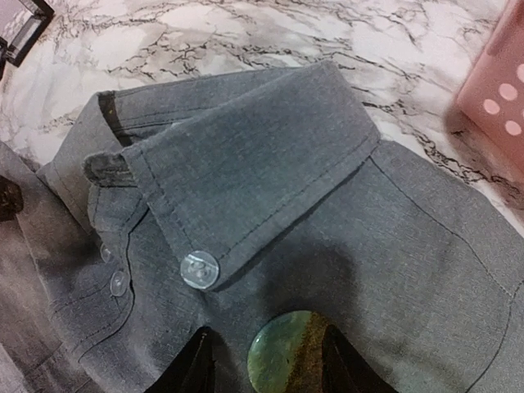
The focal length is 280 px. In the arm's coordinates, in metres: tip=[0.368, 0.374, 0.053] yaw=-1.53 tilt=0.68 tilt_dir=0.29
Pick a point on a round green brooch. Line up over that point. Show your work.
Round green brooch: at (286, 353)
Where the gripper would land: (269, 334)
Gap right in the picture ≈ 0.007 m
Gap up in the picture ≈ -0.008 m
Picture right, in the arm's axes = (cos(yaw), sin(yaw)) = (cos(-1.53), sin(-1.53)) = (0.041, -0.999)
Picture up, in the arm's axes = (-sin(yaw), cos(yaw)) = (0.999, 0.041)
Move = gap right × picture right + gap up × picture up = 0.007 × (0.041, -0.999) + (-0.008) × (0.999, 0.041) = (-0.008, -0.007) m
Goal = tip + move = (0.368, 0.374) + (-0.008, -0.007) = (0.360, 0.367) m
Distance to move = √((-0.008)² + (-0.007)²) = 0.011 m
Lined up to begin with (within 0.02 m)? 0.011 < 0.02, so yes
